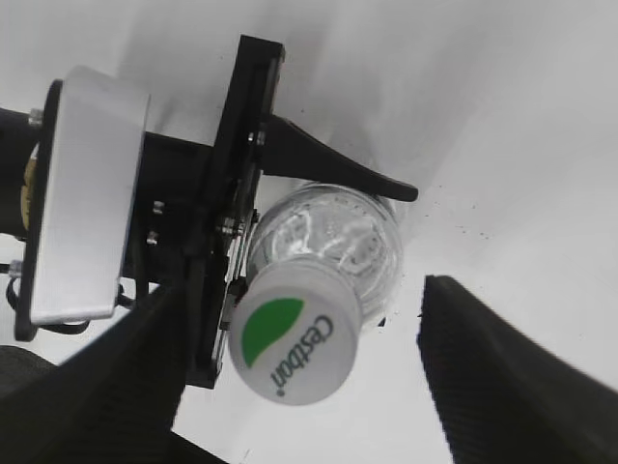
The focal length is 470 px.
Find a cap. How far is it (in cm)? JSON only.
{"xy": [294, 329], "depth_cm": 10.9}
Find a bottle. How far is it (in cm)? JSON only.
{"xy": [338, 297], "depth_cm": 11.1}
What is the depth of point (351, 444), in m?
0.317
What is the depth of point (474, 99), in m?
0.254
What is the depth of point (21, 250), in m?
0.331
